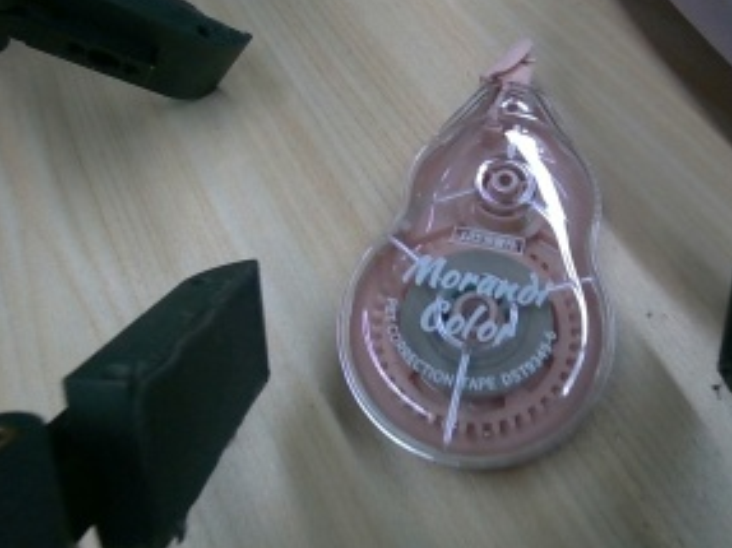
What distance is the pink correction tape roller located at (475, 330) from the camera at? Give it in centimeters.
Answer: About 10.6 cm from the camera.
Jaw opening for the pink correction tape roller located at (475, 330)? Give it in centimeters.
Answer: It's about 4.9 cm across.
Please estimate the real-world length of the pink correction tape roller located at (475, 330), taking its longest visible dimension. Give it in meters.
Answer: About 0.073 m.
